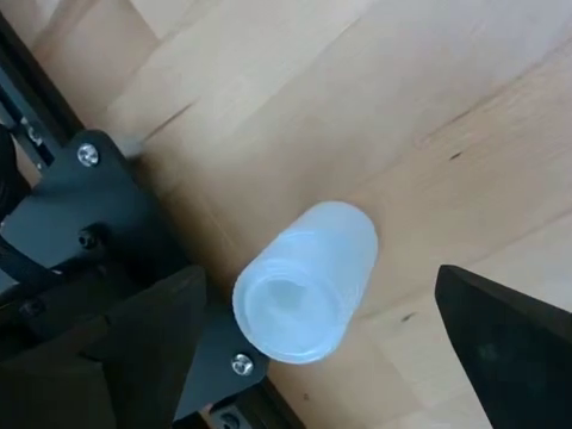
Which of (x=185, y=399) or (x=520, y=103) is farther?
(x=185, y=399)

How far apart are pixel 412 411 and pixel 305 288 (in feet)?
0.350

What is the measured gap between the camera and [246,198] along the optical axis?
0.545 feet

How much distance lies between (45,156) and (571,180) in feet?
0.689

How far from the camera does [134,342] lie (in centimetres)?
7.0

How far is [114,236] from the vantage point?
16.4 centimetres

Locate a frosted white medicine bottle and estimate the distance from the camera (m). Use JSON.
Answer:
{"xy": [302, 297], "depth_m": 0.099}

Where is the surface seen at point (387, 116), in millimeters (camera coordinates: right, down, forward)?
(36, -35, 136)

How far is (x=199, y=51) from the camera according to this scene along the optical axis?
0.509 feet

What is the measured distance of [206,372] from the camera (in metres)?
0.166

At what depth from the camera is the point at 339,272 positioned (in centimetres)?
10.4

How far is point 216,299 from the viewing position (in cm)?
16.1

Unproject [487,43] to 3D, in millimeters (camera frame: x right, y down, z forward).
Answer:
(63, -53, 120)

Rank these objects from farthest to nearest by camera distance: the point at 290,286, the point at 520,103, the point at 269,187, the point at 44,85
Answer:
the point at 44,85, the point at 269,187, the point at 520,103, the point at 290,286

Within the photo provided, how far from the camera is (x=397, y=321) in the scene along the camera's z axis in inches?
6.15

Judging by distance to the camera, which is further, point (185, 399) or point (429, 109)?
point (185, 399)

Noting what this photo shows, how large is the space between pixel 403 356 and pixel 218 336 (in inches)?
3.05

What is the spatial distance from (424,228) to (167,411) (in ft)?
0.341
